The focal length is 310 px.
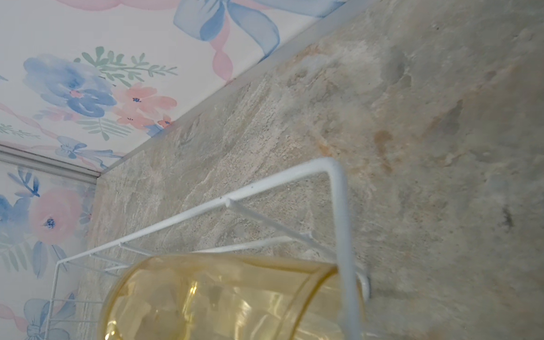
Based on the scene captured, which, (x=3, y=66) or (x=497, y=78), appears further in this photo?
(x=3, y=66)

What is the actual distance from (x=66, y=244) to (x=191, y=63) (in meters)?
0.633

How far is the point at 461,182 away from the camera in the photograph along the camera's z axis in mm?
196

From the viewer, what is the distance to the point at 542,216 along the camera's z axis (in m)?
0.170

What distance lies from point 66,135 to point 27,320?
17.40 inches

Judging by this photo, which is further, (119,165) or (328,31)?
(119,165)

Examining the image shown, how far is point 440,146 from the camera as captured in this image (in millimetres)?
209

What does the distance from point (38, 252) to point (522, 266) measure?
2.884ft

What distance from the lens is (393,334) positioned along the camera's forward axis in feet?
0.630

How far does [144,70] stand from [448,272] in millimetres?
386

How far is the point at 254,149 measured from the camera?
327 millimetres

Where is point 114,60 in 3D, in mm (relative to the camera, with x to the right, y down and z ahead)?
(-204, -133, 388)

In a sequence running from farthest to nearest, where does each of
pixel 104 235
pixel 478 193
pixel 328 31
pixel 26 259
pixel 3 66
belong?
1. pixel 26 259
2. pixel 104 235
3. pixel 3 66
4. pixel 328 31
5. pixel 478 193

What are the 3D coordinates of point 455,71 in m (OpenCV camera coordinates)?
(0.102, -0.051, 0.216)

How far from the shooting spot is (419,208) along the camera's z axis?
0.206m

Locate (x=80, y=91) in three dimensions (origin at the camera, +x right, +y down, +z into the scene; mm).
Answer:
(-297, -115, 450)

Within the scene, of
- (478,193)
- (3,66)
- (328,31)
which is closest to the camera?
(478,193)

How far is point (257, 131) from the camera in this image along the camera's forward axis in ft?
1.089

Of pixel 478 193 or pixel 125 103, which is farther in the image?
pixel 125 103

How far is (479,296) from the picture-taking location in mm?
174

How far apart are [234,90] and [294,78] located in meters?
0.107

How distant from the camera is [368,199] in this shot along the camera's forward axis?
0.228 m
